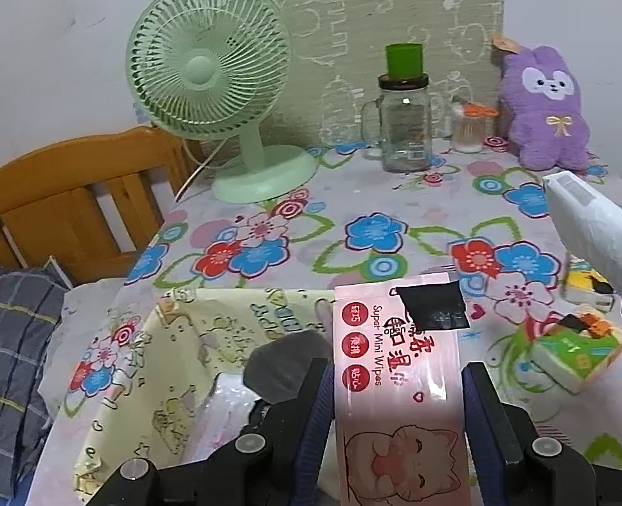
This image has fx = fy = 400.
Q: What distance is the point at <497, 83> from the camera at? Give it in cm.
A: 58.6 cm
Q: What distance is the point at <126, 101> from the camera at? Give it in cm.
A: 68.3 cm
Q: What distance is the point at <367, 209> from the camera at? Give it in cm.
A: 49.8 cm
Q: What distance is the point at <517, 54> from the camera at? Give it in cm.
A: 52.0 cm
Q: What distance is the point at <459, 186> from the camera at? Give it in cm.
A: 51.0 cm
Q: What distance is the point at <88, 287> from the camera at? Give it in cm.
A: 65.8 cm
